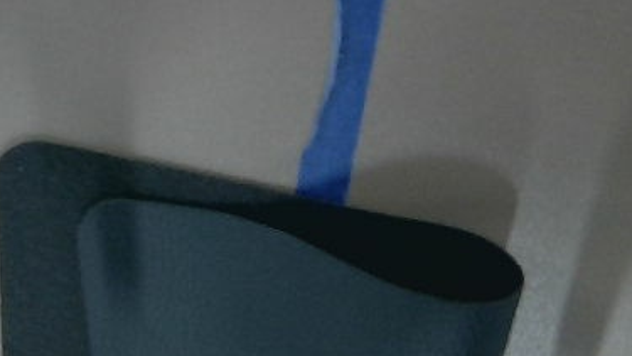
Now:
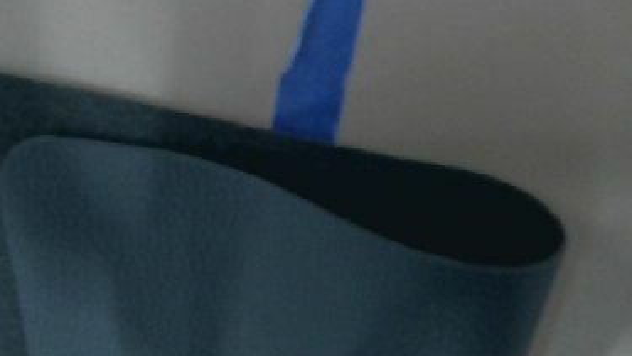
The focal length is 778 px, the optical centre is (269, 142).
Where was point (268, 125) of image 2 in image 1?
[292, 191]
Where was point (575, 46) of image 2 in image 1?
[539, 125]
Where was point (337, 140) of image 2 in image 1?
[346, 202]
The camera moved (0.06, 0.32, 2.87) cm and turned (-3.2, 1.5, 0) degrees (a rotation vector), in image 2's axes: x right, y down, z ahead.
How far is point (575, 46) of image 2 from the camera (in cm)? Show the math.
Match in image 1: (539, 125)
Lens distortion: small
With the camera's turn undone = (539, 125) rotated by (3.2, -1.5, 0) degrees = (517, 82)
Disparity in x = 517 − 575 = -58 px
Pixels from centre = 517 − 269 = 248 px
Depth = (focal length × move right − pixels from centre × move ahead) ÷ disparity = (778 × 0.06 − 248 × 2.87) ÷ (-58) = (46.68 − 711.76) ÷ (-58) = -665.08 ÷ (-58) = 11.5 cm
